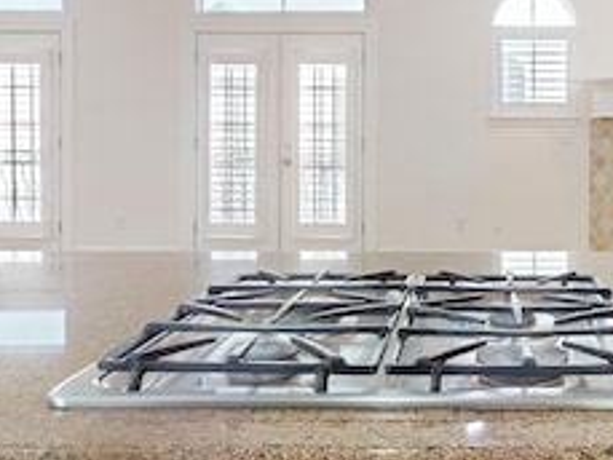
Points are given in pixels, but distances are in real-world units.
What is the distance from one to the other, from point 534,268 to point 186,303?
66cm

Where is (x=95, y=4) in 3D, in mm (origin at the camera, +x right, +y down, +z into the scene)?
(-1639, -1841, 6311)

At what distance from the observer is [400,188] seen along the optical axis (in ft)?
19.6

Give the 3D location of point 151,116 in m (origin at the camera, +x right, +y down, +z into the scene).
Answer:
(-1.19, -0.95, 6.36)

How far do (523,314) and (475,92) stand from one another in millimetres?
4967

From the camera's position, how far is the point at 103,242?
660cm

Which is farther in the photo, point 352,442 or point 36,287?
point 36,287

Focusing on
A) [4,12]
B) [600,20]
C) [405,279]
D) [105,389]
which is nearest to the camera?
[105,389]

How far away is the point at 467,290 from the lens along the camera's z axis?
1195 millimetres

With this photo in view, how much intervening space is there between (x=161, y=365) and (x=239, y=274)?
2.30 ft

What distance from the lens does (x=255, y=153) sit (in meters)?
6.19

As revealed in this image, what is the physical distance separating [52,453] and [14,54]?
20.9 feet

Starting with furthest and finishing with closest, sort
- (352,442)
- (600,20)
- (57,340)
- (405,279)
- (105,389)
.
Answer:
(600,20) > (405,279) > (57,340) > (105,389) > (352,442)

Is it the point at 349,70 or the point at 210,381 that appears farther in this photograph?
the point at 349,70

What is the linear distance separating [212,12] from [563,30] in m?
2.82

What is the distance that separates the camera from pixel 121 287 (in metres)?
1.46

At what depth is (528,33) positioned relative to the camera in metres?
5.57

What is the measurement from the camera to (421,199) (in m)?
5.95

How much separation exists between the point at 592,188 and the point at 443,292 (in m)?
4.83

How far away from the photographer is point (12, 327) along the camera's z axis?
1.17 meters

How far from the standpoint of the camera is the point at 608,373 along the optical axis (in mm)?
734

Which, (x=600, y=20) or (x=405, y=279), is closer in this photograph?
(x=405, y=279)

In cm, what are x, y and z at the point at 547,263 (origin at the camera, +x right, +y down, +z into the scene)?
(51, 7, 152)
